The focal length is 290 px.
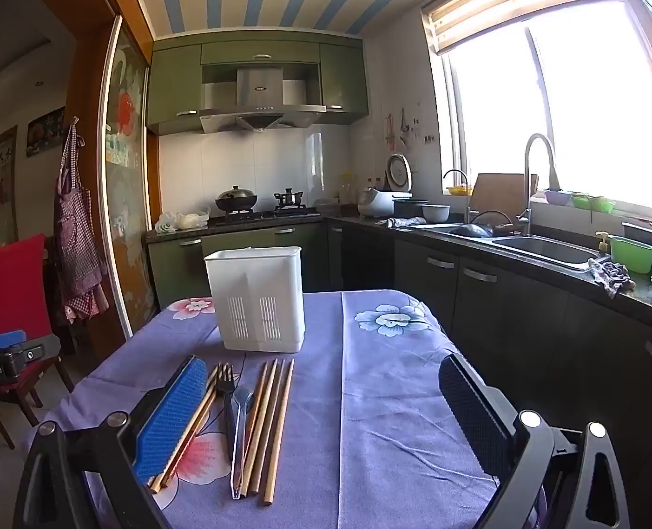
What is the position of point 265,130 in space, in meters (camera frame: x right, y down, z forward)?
(-0.526, -1.189, 2.285)

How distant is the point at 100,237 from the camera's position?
1.067 metres

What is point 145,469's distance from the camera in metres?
0.051

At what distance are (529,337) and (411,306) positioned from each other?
35.5 cm

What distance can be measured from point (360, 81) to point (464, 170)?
1213 mm

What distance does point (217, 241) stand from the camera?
5.693 ft

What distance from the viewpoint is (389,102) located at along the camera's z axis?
1956mm

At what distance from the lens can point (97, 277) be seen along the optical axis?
42.63 inches

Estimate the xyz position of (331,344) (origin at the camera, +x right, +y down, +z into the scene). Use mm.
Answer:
(9, 130, 456)

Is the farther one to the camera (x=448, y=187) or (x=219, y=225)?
(x=219, y=225)

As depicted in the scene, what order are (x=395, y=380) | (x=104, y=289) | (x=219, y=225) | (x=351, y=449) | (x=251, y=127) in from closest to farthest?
(x=351, y=449)
(x=395, y=380)
(x=104, y=289)
(x=219, y=225)
(x=251, y=127)

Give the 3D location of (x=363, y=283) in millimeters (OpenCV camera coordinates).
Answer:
(207, 104, 1589)

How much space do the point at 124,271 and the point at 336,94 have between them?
1.979 meters

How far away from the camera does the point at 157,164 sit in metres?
2.010

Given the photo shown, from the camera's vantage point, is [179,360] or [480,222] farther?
[480,222]

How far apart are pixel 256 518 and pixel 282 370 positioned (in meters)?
0.230

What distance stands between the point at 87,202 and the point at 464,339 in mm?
1739

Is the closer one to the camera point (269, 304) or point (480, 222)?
point (269, 304)

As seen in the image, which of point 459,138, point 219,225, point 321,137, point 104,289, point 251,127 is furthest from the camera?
point 321,137

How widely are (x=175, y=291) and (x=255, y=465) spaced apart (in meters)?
1.851

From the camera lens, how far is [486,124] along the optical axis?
4.314 ft

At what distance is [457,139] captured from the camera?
1558mm

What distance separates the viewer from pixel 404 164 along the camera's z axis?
1.680 metres
